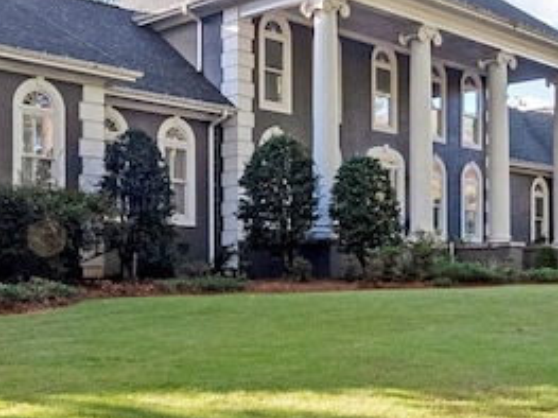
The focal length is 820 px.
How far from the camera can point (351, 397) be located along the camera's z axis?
15.6 feet

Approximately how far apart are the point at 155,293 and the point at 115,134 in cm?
503

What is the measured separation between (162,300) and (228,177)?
27.6 ft

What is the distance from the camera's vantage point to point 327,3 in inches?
707

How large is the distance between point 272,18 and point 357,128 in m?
3.80

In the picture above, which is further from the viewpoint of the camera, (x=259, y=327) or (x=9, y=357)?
(x=259, y=327)

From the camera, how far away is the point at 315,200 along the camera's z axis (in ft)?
57.8

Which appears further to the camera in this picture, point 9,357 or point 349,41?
point 349,41

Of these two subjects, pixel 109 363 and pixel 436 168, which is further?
pixel 436 168

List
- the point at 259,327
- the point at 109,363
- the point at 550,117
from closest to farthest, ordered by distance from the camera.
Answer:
the point at 109,363 < the point at 259,327 < the point at 550,117

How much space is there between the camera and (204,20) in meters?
19.9

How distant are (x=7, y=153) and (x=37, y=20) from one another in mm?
3529

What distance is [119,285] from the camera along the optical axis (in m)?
12.7

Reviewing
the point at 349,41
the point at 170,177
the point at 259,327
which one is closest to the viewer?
the point at 259,327

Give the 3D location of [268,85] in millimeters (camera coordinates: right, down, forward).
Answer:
(-307, -2923, 20033)

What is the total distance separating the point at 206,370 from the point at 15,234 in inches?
286

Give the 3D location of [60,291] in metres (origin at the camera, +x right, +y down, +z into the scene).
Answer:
(-2.89, 1.09, 10.53)

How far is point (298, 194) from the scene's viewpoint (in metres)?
17.3

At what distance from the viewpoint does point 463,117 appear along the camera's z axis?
25607mm

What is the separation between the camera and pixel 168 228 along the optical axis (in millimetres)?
14797

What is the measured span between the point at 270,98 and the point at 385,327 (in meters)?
12.8

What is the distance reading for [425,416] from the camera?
14.3 feet

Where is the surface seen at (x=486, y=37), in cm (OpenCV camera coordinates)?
(524, -436, 2239)
